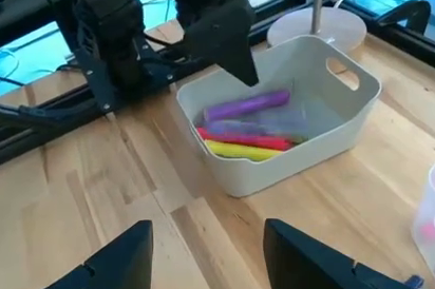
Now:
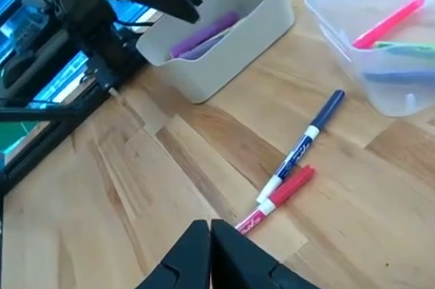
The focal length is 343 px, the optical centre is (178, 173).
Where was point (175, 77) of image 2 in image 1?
[225, 168]
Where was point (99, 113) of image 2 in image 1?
[87, 135]
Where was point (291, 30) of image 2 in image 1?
[352, 149]
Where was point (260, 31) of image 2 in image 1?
[327, 146]
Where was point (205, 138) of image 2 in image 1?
[241, 253]
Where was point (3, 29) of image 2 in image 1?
out of view
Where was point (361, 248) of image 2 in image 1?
out of view
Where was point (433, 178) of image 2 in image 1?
out of view
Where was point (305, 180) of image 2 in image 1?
out of view
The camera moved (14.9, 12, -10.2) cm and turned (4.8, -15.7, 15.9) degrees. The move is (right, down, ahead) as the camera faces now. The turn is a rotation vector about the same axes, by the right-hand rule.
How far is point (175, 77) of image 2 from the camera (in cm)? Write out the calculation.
Same point in image 1: (225, 168)
Lens distortion: small
Corrected for the turn = (225, 168) rotated by (-4.8, 15.7, -15.9) degrees = (327, 170)
Parallax in x = 327 - 175 = 152 px
Pixels from centre = 327 - 178 = 149 px
Depth = (focal length × move right - pixels from centre × move ahead) / parallax = (343 × 14.9 - 149 × (-10.2)) / 152 = (5110.7 - (-1519.8)) / 152 = 6630.5 / 152 = 43.6 cm
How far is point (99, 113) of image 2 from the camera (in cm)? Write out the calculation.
Same point in image 1: (87, 135)
Lens distortion: small
Corrected for the turn = (87, 135) rotated by (-4.8, 15.7, -15.9) degrees = (179, 177)
Parallax in x = 179 - 99 = 80 px
Pixels from centre = 179 - 178 = 1 px
Depth = (focal length × move right - pixels from centre × move ahead) / parallax = (343 × 14.9 - 1 × (-10.2)) / 80 = (5110.7 - (-10.2)) / 80 = 5120.9 / 80 = 64.0 cm
